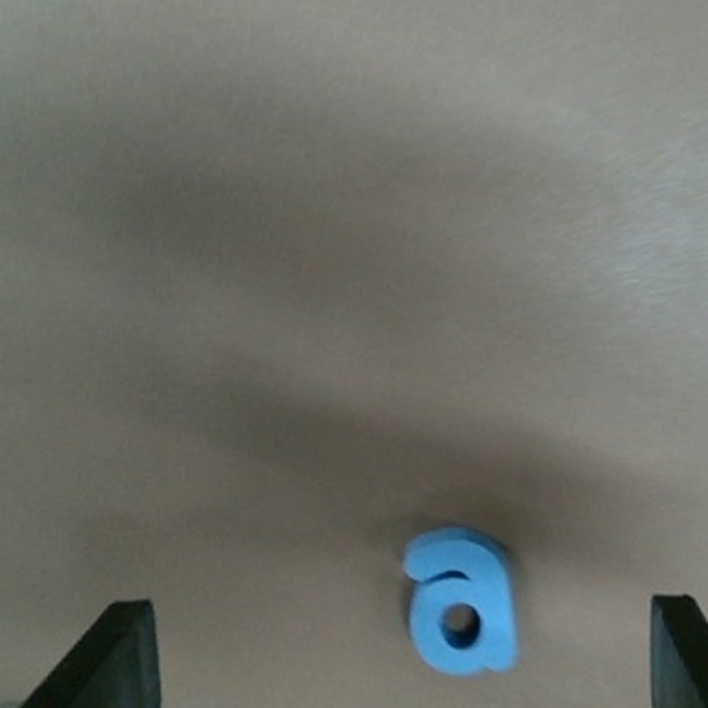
| the small blue letter distance from lens | 19.4 cm. |
| the small blue letter lateral side | Right. |
